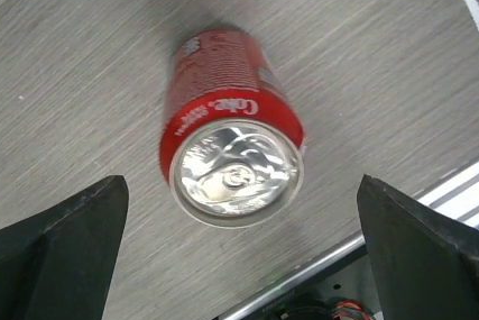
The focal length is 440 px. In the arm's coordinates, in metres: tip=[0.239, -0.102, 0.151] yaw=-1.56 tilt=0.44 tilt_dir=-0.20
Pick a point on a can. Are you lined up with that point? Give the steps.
Can: pixel (229, 122)
Going straight down, the gripper lands at: (234, 147)
Gap right in the picture ~ -0.002 m
Gap up in the picture ~ 0.010 m
Picture right, in the arm's axes = (cos(yaw), sin(yaw)) = (cos(-1.56), sin(-1.56)) = (0.011, -1.000)
Picture up, in the arm's axes = (-sin(yaw), cos(yaw)) = (1.000, 0.011)
Move = gap right * picture right + gap up * picture up = -0.002 * (0.011, -1.000) + 0.010 * (1.000, 0.011) = (0.010, 0.002) m
Target = tip + move = (0.239, -0.102) + (0.010, 0.002) = (0.249, -0.100) m
Length of the move = sqrt(0.010**2 + 0.002**2) = 0.010 m
Lined up (within 0.02 m)? 0.010 < 0.02, so yes
